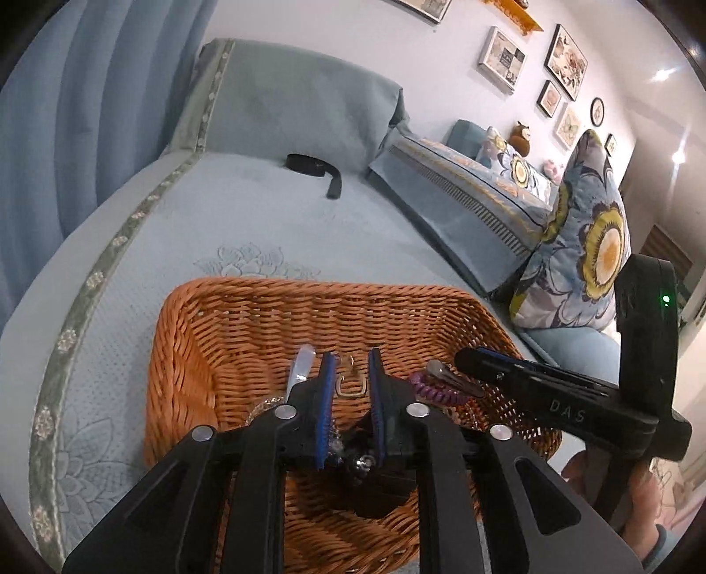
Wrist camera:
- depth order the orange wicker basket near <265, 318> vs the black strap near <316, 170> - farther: black strap
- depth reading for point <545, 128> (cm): 123.5
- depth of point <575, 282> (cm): 34.1
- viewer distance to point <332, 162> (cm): 91.1
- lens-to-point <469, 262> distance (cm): 52.9
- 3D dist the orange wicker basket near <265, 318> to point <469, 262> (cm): 46.2
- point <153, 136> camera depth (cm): 59.4
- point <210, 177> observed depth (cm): 52.3
